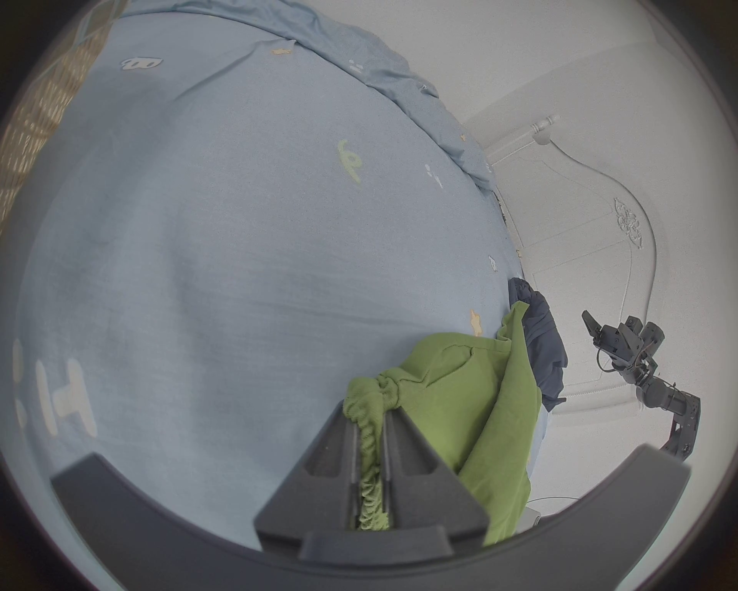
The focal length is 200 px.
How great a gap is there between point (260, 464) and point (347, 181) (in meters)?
0.179

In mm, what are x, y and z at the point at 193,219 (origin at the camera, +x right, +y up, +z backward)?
(-77, 34, -67)

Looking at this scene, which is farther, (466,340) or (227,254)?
(466,340)

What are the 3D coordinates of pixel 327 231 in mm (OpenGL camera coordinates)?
(-25, 39, -115)

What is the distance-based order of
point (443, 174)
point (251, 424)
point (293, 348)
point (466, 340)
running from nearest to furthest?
point (251, 424), point (293, 348), point (466, 340), point (443, 174)

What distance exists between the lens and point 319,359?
9.0 cm

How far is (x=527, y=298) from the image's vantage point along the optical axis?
44.8 cm

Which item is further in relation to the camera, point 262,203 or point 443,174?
point 443,174

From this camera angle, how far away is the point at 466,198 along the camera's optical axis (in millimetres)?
404

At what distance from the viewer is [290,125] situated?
118 millimetres

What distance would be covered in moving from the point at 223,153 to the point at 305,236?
0.229 feet

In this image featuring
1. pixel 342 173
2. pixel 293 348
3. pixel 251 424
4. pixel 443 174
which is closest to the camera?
pixel 251 424

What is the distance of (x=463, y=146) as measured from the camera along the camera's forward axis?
1.518 ft

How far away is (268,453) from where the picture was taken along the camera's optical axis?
0.204 ft

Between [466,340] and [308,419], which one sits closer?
[308,419]

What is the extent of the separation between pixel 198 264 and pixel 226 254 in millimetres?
13

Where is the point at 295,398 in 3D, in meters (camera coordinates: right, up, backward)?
(-0.032, -0.044, -0.078)

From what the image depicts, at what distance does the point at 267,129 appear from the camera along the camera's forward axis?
0.104 meters

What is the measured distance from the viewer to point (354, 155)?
159mm

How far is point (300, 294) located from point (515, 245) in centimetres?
105.8

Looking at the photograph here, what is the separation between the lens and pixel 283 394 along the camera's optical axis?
0.075 m

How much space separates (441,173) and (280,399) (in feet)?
1.368

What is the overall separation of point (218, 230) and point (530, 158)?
52.05 inches
